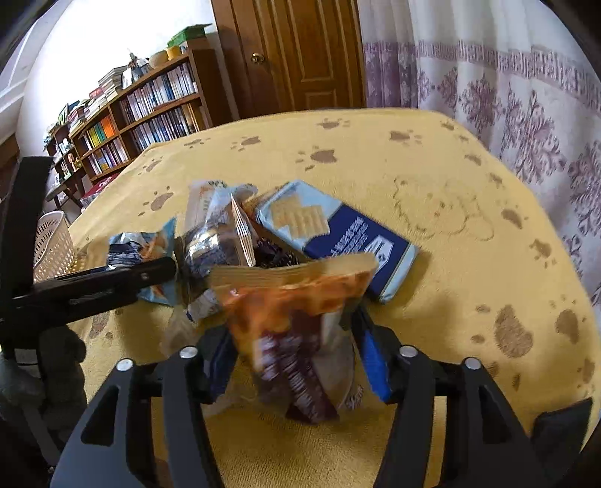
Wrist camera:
Estimate depth: the spot at pixel (270, 397). Answer: 3.4 inches
Say the depth of the blue-and-navy cracker pack seen at (338, 233). Answer: 6.4 inches
Camera distance of the orange-and-maroon snack bag seen at (297, 338)? Answer: 3.3 inches
is the spot at pixel (229, 358) more distant from the lens than the spot at pixel (363, 370) Answer: No
Estimate how far from the lens the spot at pixel (419, 392) is. Answer: 2.0 inches
